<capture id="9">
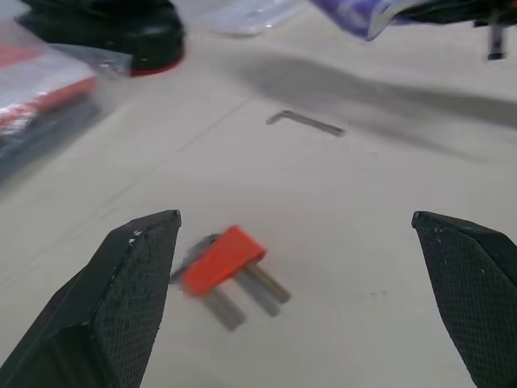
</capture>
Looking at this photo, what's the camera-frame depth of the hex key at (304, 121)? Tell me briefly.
I'd estimate 13.5 in.

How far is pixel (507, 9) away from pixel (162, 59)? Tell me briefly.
Approximately 14.5 in.

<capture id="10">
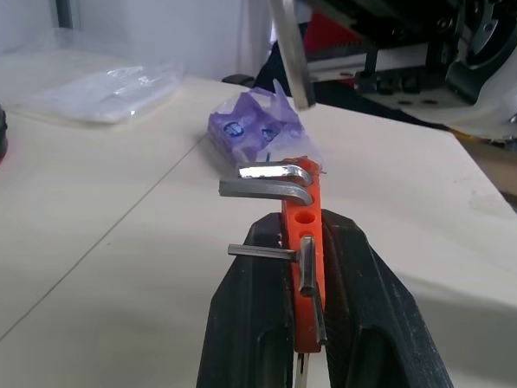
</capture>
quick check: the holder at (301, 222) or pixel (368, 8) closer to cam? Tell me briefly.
The holder at (301, 222), I think.

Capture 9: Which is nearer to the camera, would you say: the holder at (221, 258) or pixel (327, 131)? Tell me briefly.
The holder at (221, 258) is in front.

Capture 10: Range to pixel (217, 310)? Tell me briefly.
Pixel (217, 310) sits about 2.4 in away.

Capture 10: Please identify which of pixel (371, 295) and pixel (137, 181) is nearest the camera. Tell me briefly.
Looks like pixel (371, 295).

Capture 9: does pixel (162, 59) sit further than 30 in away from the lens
no

